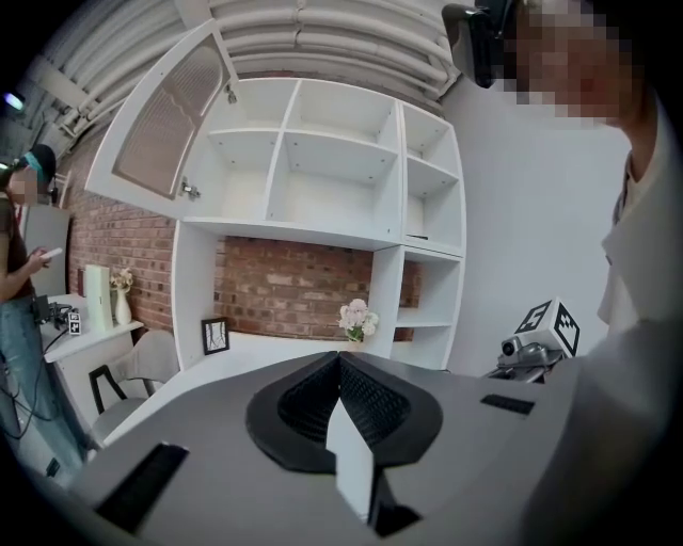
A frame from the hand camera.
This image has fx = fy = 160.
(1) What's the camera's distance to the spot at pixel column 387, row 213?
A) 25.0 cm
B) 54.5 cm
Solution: B
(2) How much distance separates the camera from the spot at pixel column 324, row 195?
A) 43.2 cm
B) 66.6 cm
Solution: B
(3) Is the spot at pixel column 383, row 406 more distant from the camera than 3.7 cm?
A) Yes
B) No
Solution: A
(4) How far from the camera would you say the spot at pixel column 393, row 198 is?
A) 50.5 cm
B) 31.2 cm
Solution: A
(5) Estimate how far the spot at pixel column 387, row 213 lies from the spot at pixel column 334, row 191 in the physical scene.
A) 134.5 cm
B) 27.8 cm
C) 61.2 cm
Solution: B
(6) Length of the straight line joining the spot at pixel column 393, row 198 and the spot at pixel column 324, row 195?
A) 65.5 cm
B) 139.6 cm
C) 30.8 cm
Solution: C
